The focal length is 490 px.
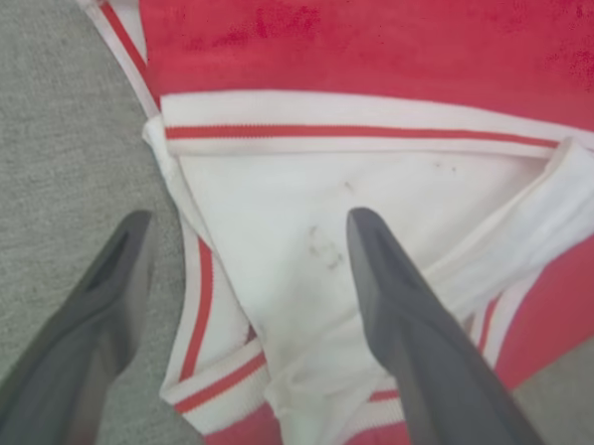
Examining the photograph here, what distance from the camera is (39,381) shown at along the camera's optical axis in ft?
0.226

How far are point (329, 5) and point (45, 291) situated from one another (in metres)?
0.138

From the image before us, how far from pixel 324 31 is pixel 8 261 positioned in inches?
5.07

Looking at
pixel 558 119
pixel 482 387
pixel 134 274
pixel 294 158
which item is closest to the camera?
pixel 482 387

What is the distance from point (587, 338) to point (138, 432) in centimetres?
16.6

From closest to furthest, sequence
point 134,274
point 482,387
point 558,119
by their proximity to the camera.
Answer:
1. point 482,387
2. point 134,274
3. point 558,119

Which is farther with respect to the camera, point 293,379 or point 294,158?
point 294,158

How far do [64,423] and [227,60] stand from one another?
4.79 inches

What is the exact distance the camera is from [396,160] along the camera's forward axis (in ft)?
0.551

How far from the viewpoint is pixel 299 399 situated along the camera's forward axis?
0.136 metres

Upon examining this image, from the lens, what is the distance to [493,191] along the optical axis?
0.569ft

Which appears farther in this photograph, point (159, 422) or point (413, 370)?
point (159, 422)

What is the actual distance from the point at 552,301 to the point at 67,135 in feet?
0.587

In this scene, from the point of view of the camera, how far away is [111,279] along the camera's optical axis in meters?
0.086

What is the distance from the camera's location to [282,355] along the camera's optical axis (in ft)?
0.477

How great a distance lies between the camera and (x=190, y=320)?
5.80 inches

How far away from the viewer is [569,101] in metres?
0.207

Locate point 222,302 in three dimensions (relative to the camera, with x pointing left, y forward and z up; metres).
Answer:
(0.023, 0.150, -0.024)

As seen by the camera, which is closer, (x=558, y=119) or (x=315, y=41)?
(x=315, y=41)

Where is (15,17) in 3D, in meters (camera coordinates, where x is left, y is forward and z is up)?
(0.096, 0.156, 0.070)

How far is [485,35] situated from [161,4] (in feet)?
0.447

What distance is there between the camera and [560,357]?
7.45 inches

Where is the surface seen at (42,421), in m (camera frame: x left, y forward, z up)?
(0.034, 0.065, -0.027)
